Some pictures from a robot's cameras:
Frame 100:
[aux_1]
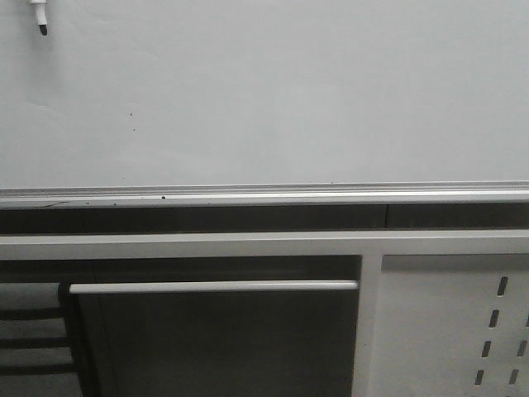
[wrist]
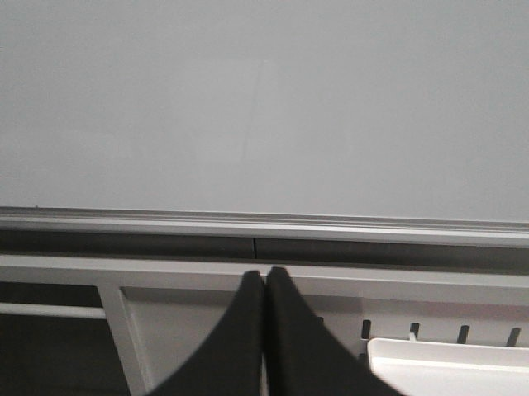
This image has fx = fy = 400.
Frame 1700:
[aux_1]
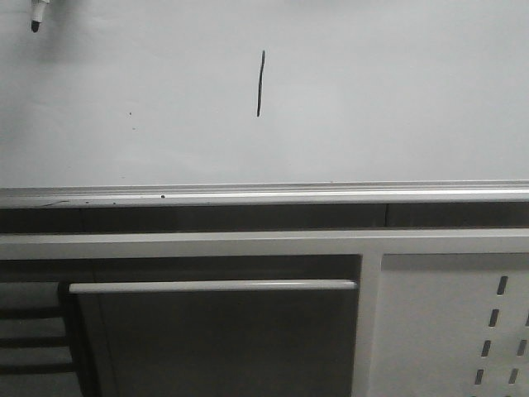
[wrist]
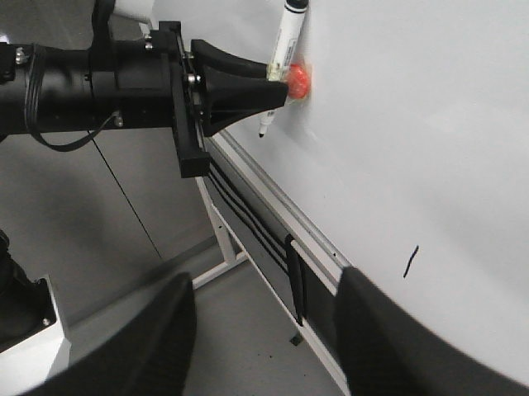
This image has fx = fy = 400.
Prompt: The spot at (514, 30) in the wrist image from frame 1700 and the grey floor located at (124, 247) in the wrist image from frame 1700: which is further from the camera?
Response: the grey floor located at (124, 247) in the wrist image from frame 1700

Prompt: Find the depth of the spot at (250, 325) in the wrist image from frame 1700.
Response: approx. 1.296m

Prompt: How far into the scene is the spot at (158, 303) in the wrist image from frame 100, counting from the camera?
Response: approx. 0.364m

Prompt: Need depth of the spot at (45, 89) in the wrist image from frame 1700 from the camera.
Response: approx. 0.255m

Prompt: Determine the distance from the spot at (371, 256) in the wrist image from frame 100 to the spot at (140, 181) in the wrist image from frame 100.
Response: approx. 0.186m

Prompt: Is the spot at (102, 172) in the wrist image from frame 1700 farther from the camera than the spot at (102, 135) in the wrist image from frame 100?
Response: yes

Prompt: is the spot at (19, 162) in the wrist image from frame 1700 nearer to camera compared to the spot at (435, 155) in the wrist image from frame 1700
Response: no

